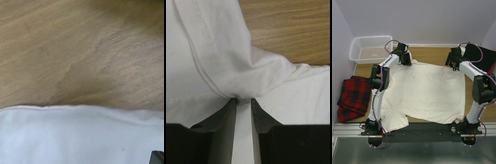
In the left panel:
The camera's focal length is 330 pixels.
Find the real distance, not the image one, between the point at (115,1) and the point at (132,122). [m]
0.082 metres
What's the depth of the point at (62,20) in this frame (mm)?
228 millimetres
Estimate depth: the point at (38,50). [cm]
22.8 centimetres
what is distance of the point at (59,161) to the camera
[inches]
8.8 inches
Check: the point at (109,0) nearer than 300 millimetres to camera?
Yep
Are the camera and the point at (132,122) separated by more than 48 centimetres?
Nope
